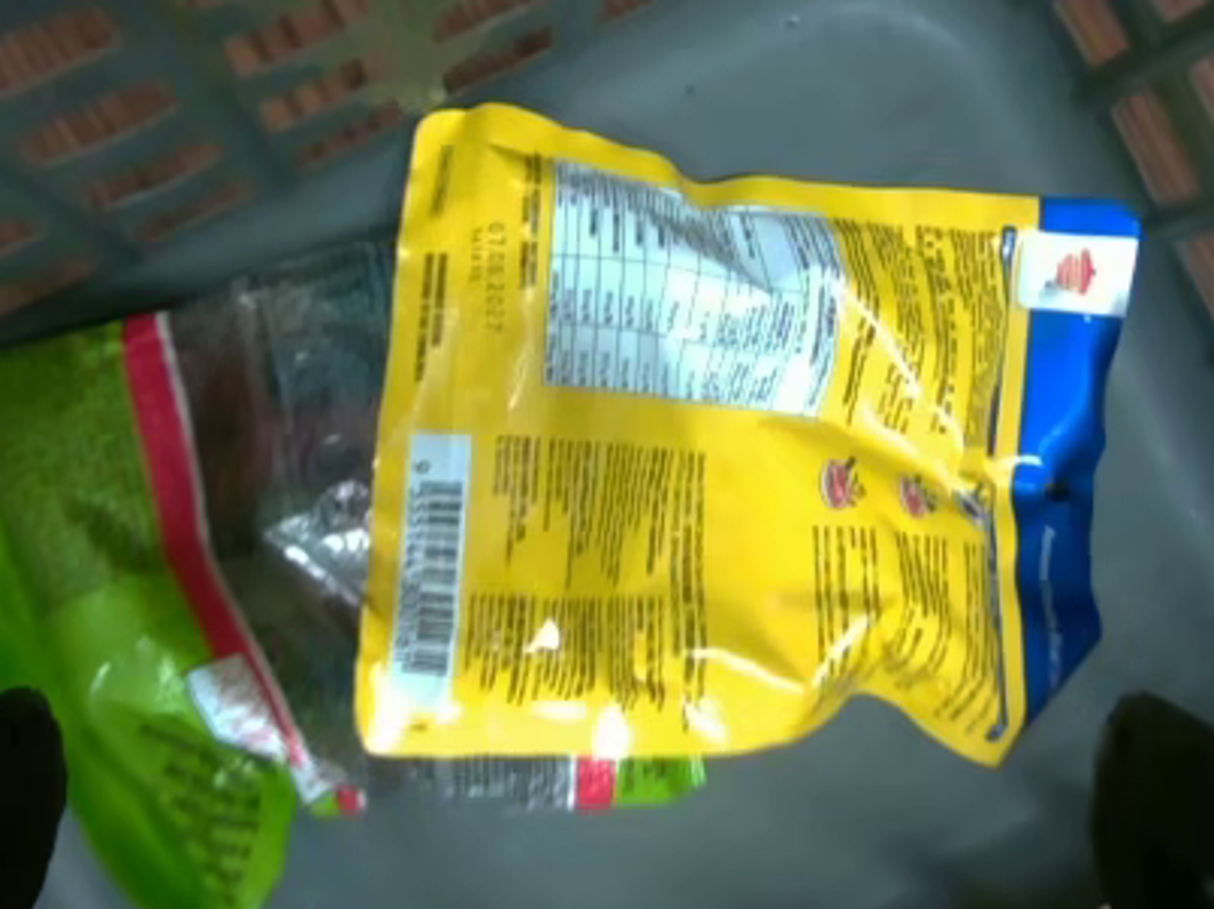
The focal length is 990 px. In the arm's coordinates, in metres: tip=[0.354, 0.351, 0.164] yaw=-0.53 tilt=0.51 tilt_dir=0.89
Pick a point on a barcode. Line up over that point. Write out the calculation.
Barcode: at (436, 457)
Going straight down, the gripper lands at: (518, 596)
Offset right in the picture ≈ -0.016 m
Offset up in the picture ≈ 0.028 m
Picture right, in the arm's axes = (cos(yaw), sin(yaw)) = (cos(-0.53), sin(-0.53)) = (0.863, -0.506)
Picture up, in the arm's axes = (-sin(yaw), cos(yaw)) = (0.506, 0.863)
Move = offset right × picture right + offset up × picture up = -0.016 × (0.863, -0.506) + 0.028 × (0.506, 0.863) = (0.000, 0.032) m
New position = tip + move = (0.354, 0.351) + (0.000, 0.032) = (0.354, 0.383) m
Distance to move = √(0.000² + 0.032²) = 0.032 m
Lined up already (within 0.02 m)? 0.032 ≥ 0.02, so no
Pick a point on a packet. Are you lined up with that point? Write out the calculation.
Packet: at (747, 418)
Going straight down, the gripper lands at: (518, 596)
Offset right in the picture ≈ 0.050 m
Offset up in the picture ≈ 0.036 m
Picture right, in the arm's axes = (cos(yaw), sin(yaw)) = (cos(-0.53), sin(-0.53)) = (0.863, -0.506)
Picture up, in the arm's axes = (-sin(yaw), cos(yaw)) = (0.506, 0.863)
Move = offset right × picture right + offset up × picture up = 0.050 × (0.863, -0.506) + 0.036 × (0.506, 0.863) = (0.061, 0.006) m
New position = tip + move = (0.354, 0.351) + (0.061, 0.006) = (0.415, 0.357) m
Distance to move = √(0.061² + 0.006²) = 0.061 m
Lined up (within 0.02 m)? 0.061 ≥ 0.02, so no
